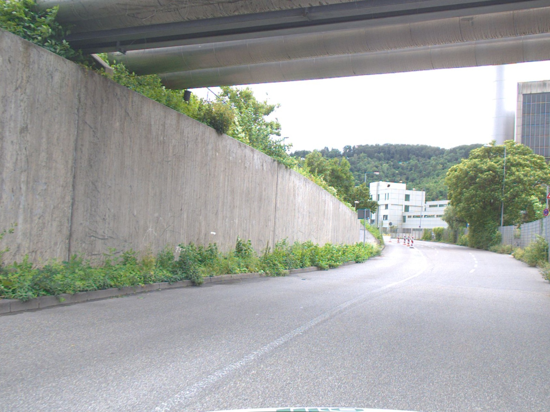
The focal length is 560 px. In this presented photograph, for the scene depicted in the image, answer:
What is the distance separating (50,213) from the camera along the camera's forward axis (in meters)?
10.4

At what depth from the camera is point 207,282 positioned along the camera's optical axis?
12.5m

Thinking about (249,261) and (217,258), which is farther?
(249,261)

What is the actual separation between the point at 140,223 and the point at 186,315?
512cm

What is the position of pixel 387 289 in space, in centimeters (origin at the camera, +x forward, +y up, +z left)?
(1290, -186, -263)

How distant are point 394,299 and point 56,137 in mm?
7055

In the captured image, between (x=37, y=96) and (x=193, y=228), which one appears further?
(x=193, y=228)

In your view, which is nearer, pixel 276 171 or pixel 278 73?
pixel 278 73

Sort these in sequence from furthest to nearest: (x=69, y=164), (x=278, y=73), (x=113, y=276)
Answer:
(x=278, y=73) > (x=69, y=164) > (x=113, y=276)

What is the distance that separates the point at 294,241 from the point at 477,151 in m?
50.5

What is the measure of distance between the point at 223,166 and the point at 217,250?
265 cm

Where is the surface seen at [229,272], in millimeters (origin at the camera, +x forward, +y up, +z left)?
(14172, -1606, 1160)

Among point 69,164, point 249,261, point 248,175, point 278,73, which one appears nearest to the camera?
point 69,164

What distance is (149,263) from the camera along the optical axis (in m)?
11.3

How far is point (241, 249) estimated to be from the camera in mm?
17329

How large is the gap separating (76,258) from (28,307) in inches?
97.2

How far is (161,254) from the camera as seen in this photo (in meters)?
13.4

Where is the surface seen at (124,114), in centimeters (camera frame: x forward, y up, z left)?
(1221, 190, 328)

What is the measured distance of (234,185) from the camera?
16.9 metres

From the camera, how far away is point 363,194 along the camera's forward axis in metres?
75.1

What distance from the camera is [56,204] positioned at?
1054 centimetres

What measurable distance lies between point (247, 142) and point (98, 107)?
26.7 feet

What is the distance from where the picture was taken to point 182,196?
14313 millimetres
